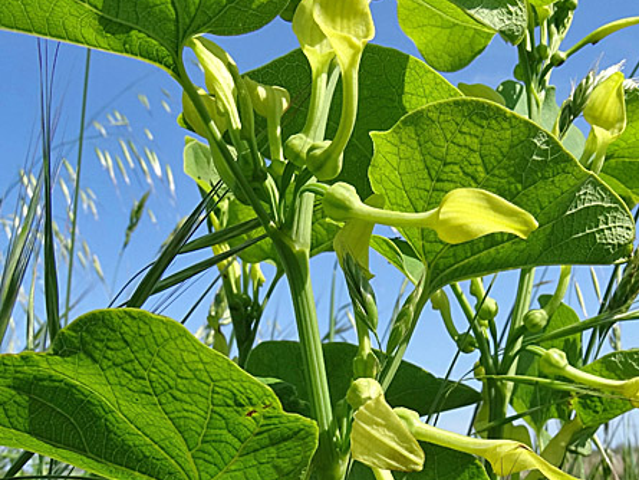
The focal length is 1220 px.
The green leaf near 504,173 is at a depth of 30 cm.
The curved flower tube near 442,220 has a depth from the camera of 25 cm.
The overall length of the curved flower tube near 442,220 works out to 4 cm.
